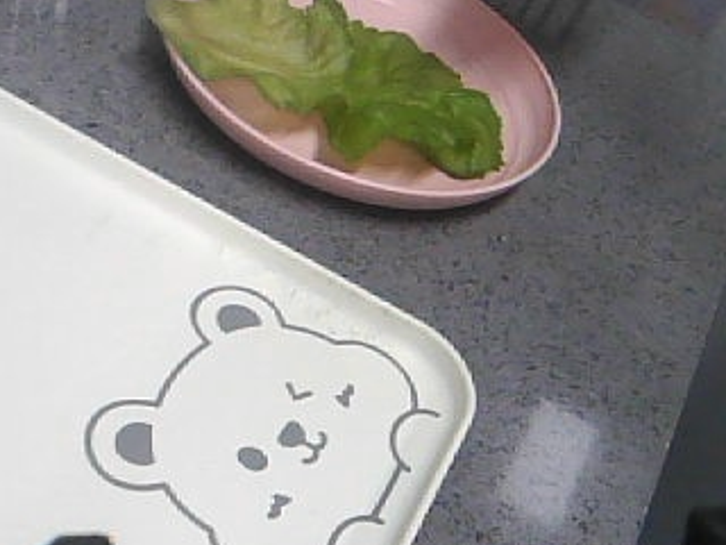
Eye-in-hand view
Operator: In this picture, how far from the camera is point [73, 119]?
A) 47.7 cm
B) 27.7 cm
Robot: A) 47.7 cm
Operator: Between point [23, 373] and point [12, 64], how far is it?
A) 125.6 cm
B) 64.8 cm
C) 17.2 cm
D) 33.4 cm
Robot: C) 17.2 cm
Operator: Point [114, 230] — depth?
A) 22.9 cm
B) 43.1 cm
C) 6.5 cm
D) 12.2 cm
Robot: B) 43.1 cm
Operator: What's the camera depth reading for point [12, 64]?
A) 79.5 cm
B) 48.9 cm
Robot: B) 48.9 cm
